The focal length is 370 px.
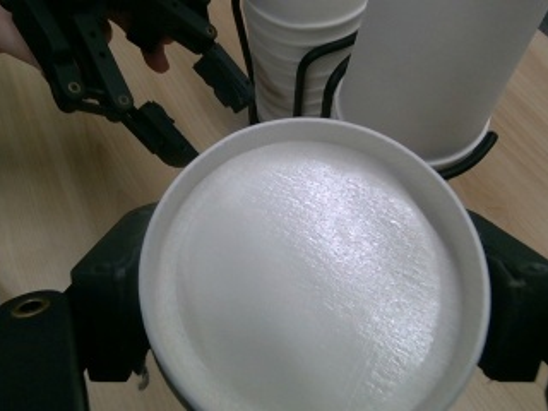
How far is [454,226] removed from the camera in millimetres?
77

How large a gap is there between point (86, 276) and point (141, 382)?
0.825ft

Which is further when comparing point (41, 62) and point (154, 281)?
point (41, 62)

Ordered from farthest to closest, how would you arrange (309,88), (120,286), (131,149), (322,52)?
(131,149) > (309,88) > (322,52) > (120,286)

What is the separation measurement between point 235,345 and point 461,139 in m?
0.174

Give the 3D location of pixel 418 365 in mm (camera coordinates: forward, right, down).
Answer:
(69, 27, 29)

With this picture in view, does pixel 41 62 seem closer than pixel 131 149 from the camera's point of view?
Yes

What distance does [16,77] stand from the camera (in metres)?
0.404

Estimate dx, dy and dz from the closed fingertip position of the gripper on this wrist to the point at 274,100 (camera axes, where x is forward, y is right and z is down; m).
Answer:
(0.189, -0.006, -0.092)

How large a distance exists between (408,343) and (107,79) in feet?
0.592

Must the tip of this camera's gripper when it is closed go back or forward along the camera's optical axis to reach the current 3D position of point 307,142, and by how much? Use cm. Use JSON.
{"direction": "back", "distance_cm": 2.6}

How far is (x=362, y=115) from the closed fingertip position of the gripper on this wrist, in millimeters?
111

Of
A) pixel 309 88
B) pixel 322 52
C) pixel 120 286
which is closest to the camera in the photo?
pixel 120 286

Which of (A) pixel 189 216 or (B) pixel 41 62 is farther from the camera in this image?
(B) pixel 41 62

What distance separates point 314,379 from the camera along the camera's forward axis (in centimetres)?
6.7

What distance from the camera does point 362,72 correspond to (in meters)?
0.188

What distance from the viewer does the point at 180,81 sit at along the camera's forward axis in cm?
39.5

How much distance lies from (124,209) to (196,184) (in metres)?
0.282

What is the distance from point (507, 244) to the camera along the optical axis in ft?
0.261

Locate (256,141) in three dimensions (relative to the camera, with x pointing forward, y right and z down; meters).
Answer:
(0.084, -0.004, -0.014)

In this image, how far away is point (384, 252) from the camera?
0.253 feet

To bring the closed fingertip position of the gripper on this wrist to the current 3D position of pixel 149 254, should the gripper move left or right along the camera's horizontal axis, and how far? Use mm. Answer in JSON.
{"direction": "left", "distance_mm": 31}

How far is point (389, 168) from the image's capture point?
3.30 inches

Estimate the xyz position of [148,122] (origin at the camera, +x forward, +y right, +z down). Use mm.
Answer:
(196, -67, -44)

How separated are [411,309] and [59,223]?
34.1cm

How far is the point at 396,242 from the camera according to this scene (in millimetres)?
78
